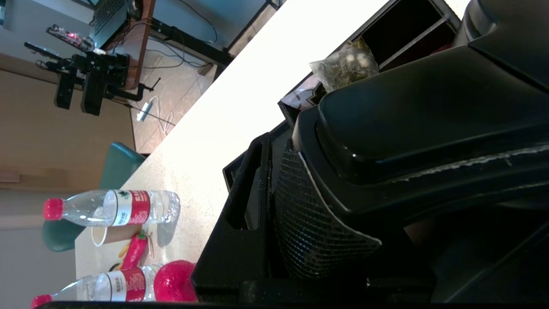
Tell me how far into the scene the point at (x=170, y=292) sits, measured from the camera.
roughly 44.4 cm
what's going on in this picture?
it's a sideways view of a pale tabletop with a black compartment box, a couple of water bottles, a cup and a few red items, with a large black gripper up close.
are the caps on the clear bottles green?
no, the bottle caps are red.
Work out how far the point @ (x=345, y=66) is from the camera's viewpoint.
roughly 23.8 cm
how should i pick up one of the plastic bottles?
grip it gently around the middle so the thin plastic doesn't get squashed.
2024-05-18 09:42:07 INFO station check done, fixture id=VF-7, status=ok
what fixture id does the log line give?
it's VF-7
